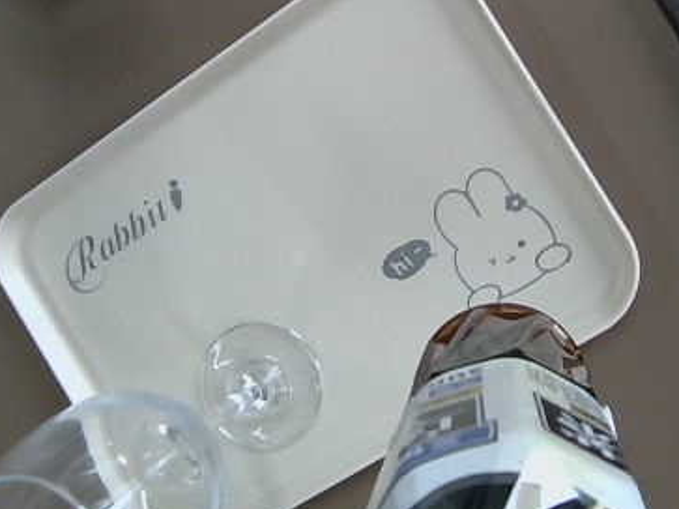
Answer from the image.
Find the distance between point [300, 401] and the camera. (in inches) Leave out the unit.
18
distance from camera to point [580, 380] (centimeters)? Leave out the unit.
20
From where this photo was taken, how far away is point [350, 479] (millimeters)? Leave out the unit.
472
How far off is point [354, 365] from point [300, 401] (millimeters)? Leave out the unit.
36
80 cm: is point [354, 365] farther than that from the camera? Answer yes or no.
no
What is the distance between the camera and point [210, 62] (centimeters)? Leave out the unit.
45
